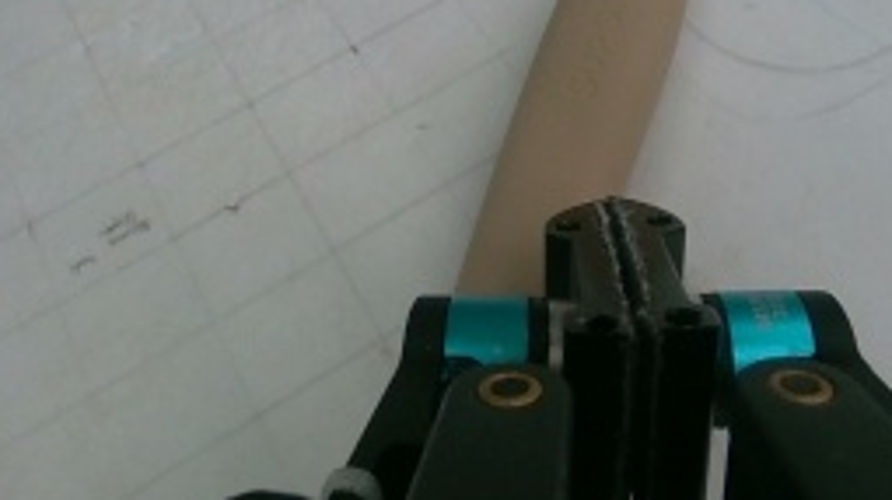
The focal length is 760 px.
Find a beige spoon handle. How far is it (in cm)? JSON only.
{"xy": [592, 89], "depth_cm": 12.3}
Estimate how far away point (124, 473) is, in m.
0.121
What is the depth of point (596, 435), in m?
0.073
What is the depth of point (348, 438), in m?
0.120
